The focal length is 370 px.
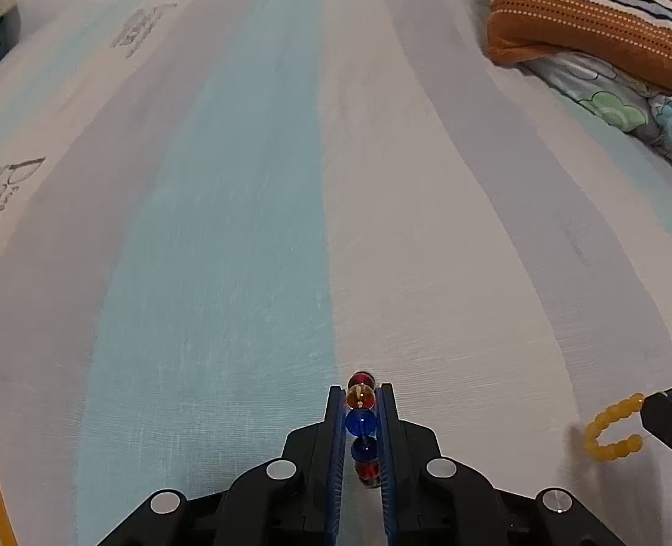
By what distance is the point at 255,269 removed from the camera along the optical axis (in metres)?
0.239

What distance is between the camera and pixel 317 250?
253mm

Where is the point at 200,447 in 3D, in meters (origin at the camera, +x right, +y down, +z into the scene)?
(-0.069, 0.085, 0.164)

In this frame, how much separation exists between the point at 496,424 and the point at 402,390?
0.190 feet

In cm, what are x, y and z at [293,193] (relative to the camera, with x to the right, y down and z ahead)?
(-3.4, -6.3, 29.1)

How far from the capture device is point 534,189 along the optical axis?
336 mm

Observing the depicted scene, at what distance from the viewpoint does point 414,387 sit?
0.635 feet

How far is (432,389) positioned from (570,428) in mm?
95

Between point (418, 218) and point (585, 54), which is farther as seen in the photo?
point (585, 54)

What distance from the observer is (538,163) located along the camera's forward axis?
37.6 cm

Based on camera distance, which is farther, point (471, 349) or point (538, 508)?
point (471, 349)

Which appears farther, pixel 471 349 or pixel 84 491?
pixel 471 349

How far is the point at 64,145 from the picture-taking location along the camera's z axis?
34.2 centimetres

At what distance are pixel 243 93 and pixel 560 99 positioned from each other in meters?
0.558

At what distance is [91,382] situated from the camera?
178 mm

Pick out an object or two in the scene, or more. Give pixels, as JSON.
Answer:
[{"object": "yellow bracelet", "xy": [608, 432]}, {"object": "multicoloured bead bracelet", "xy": [362, 421]}]

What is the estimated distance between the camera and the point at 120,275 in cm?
22.8

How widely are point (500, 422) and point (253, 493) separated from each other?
16.8 cm
